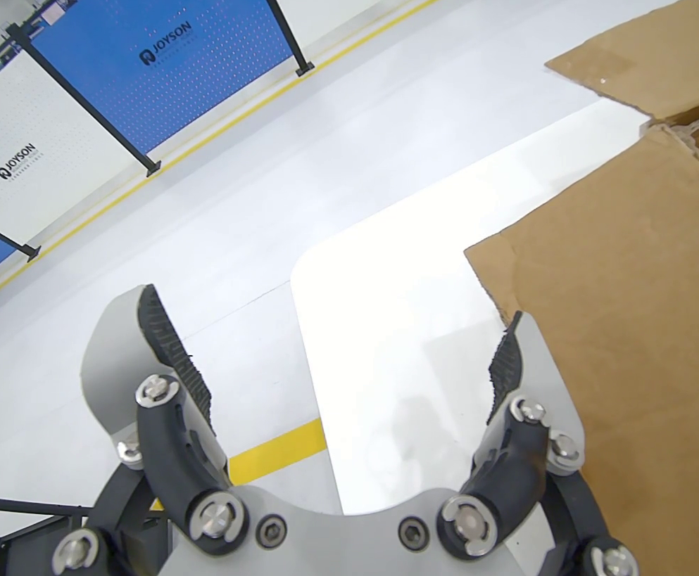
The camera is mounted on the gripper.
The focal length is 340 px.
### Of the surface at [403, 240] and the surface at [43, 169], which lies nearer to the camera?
the surface at [403, 240]

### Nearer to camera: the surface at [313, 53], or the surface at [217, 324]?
the surface at [217, 324]

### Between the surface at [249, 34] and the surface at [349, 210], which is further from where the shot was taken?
the surface at [249, 34]

